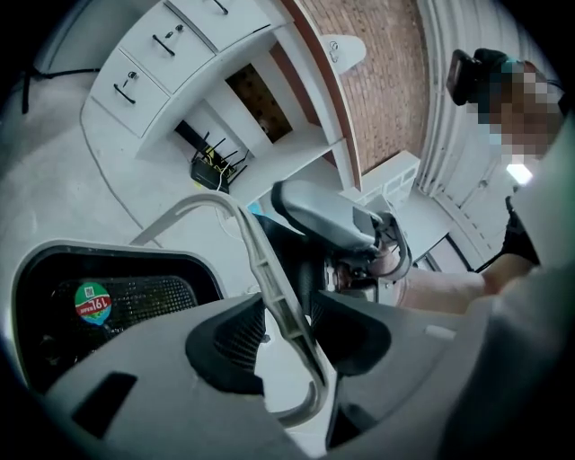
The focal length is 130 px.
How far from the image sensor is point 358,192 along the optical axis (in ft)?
4.62

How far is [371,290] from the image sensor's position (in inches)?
4.47

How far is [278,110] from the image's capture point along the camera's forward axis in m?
0.79

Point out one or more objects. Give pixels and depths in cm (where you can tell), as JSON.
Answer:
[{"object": "brick wall", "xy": [386, 81]}, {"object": "black router", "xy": [212, 171], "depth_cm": 73.5}]

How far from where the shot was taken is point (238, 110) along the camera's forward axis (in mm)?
617

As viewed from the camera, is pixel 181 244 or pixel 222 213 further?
pixel 222 213

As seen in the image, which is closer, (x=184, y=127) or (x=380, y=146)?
(x=184, y=127)

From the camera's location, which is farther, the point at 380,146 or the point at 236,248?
the point at 380,146

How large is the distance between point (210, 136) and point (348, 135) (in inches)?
32.90

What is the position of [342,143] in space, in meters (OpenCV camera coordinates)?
(0.252, -0.384, 0.546)

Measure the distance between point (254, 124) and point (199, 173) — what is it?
0.45m

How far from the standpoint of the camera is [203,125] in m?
0.67

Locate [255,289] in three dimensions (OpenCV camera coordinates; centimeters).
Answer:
(-14.9, 29.3, 58.7)

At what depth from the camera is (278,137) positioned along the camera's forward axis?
0.95 m

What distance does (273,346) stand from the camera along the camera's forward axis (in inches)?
17.61

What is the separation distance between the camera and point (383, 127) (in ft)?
3.55

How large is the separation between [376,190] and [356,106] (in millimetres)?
925

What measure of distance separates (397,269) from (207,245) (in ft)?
1.91
